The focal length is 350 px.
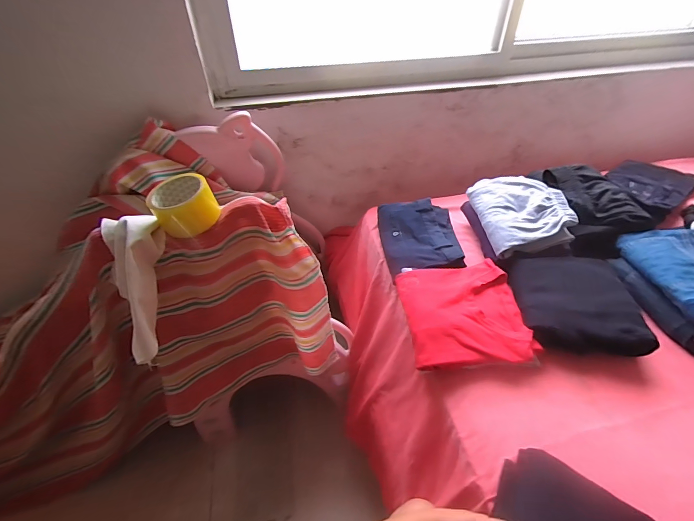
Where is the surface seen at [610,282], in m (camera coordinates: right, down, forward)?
(0.537, 0.045, 0.709)

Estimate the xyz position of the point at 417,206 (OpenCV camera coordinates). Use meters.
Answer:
(0.181, -0.139, 0.899)

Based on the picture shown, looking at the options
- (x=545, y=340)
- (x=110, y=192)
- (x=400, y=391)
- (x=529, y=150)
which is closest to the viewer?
(x=545, y=340)

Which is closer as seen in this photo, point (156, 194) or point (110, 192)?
point (156, 194)

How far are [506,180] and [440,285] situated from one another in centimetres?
35.2

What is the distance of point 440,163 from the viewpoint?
47.35 inches

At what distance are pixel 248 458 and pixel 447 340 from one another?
28.49 inches

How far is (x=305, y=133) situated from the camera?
1.00 m

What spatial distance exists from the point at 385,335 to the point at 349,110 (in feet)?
2.14

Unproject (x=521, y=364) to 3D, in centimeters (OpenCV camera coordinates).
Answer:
(31.6, 18.8, 63.1)

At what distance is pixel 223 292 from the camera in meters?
0.64

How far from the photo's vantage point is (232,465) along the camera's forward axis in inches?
38.69

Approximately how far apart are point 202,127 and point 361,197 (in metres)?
0.54

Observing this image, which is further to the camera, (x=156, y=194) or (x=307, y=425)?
(x=307, y=425)

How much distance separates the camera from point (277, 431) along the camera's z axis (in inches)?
41.15

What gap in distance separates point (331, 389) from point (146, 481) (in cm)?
63.8

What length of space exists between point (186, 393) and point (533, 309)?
0.74m

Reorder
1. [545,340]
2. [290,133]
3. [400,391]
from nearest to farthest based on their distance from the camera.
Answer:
1. [545,340]
2. [400,391]
3. [290,133]

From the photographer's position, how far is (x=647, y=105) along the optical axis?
3.803 ft

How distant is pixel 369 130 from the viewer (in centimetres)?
107.0

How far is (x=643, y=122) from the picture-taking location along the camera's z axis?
1.19 m

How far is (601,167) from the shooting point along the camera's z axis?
4.114ft

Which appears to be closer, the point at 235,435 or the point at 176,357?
the point at 176,357
